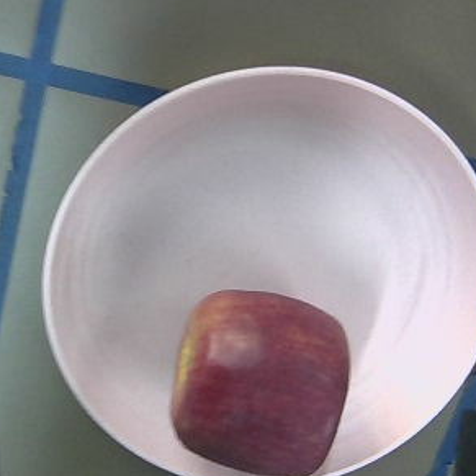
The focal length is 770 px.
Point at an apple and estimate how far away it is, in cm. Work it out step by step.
Pixel: (262, 362)
Endpoints: (239, 468), (282, 295)
Apparent span = √((282 − 239)² + (468 − 295)²) = 178 px
Actual span ≈ 7.2 cm
Distance = focal length × actual span / apparent span = 770 × 7.2 / 178 = 31.1 cm
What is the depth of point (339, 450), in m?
0.36
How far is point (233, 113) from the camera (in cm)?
32.2
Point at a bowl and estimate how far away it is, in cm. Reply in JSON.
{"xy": [295, 182], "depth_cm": 33.8}
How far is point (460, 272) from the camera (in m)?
0.34
